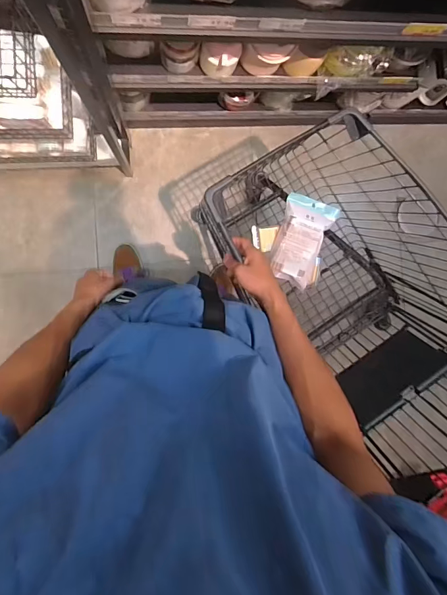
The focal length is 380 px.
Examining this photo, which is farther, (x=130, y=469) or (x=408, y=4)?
(x=408, y=4)

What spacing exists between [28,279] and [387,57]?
1269mm

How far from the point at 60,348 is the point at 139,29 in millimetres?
588

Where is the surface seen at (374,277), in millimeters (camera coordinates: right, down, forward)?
(432, -69, 1085)

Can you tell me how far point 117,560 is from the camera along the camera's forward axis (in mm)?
243

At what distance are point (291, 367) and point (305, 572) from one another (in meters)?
0.315

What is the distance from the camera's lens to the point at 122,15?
23.88 inches

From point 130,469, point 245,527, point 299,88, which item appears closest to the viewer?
point 245,527

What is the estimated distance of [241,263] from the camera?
668mm

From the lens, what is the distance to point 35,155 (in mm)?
835

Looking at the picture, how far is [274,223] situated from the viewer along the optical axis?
996 mm

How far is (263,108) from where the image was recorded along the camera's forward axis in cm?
115.7

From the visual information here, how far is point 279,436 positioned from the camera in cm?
42.1

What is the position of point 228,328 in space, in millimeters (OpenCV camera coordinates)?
(8, 35, 548)

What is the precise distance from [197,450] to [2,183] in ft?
4.052

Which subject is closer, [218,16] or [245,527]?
[245,527]

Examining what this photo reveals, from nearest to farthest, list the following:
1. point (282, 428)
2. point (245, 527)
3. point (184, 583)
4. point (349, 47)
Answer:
1. point (184, 583)
2. point (245, 527)
3. point (282, 428)
4. point (349, 47)

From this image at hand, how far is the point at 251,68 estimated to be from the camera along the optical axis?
88.9cm

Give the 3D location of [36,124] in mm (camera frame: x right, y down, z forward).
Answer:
(-331, -309, 621)

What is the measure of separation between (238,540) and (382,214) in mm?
771

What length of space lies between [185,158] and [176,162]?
3.6 cm

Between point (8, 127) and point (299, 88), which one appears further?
point (299, 88)

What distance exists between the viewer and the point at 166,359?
46.7cm
